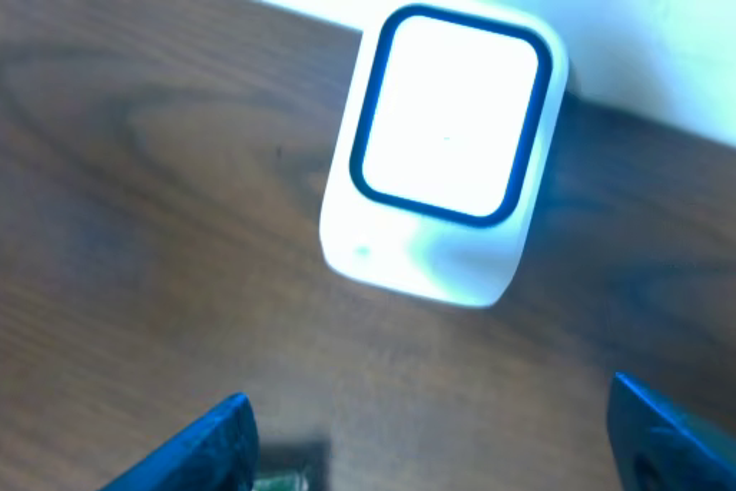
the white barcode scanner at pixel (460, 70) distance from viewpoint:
194 mm
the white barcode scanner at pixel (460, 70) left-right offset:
17 mm to the right
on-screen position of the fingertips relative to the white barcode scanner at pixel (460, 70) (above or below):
below
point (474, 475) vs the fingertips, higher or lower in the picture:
lower
